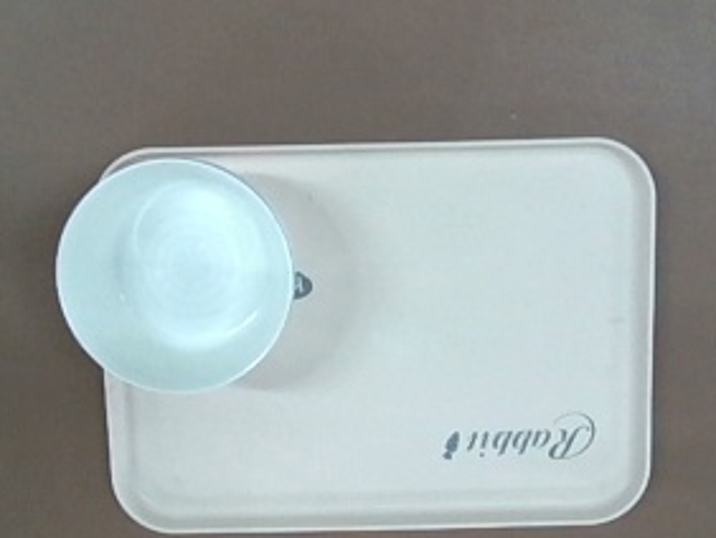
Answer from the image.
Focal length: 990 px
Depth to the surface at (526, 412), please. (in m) 0.559 m
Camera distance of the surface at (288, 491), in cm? 57.1 cm
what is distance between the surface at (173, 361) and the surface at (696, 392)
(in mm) 293 mm
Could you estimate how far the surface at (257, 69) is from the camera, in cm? 53.3 cm
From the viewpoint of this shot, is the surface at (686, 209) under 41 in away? Yes
